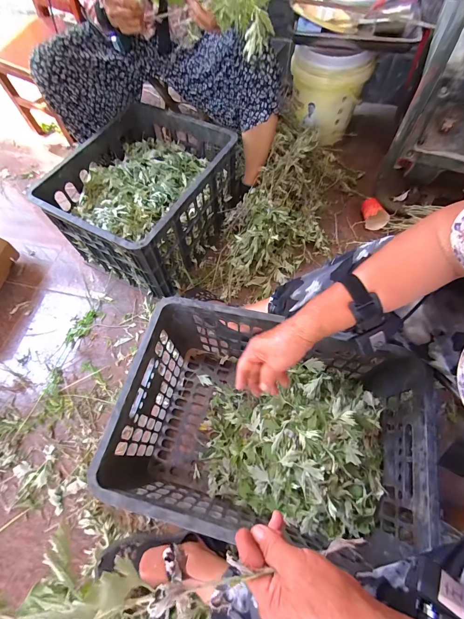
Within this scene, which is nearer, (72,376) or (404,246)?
(404,246)

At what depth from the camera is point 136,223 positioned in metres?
0.765

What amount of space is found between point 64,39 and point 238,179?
587 mm

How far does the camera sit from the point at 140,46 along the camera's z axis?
83.2 centimetres

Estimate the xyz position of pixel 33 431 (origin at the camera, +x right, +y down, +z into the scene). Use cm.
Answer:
(-48.2, 29.6, 70.4)

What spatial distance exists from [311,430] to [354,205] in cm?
78.4

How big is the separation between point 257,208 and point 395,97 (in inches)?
36.61

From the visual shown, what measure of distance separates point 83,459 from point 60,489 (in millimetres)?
69

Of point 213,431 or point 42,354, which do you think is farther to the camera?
point 42,354

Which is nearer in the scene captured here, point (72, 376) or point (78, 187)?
point (72, 376)

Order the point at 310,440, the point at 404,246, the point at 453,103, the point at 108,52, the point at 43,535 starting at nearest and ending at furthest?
the point at 404,246 < the point at 310,440 < the point at 43,535 < the point at 453,103 < the point at 108,52

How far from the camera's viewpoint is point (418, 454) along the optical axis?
43.9 cm

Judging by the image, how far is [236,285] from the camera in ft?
2.853

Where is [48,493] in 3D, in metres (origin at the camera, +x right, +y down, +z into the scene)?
(-0.407, 0.408, 0.642)

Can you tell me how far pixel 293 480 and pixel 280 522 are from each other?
230 mm

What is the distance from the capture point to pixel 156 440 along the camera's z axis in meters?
0.669

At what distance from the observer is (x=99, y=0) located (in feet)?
2.272

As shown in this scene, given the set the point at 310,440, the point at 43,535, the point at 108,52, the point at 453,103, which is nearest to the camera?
the point at 310,440

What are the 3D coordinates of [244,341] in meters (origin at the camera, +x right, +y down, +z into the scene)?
(0.028, 0.073, 0.660)

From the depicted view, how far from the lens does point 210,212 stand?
883mm

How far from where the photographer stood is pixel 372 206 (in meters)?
0.929

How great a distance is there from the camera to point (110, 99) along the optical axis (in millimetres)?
856

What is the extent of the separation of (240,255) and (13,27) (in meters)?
1.715
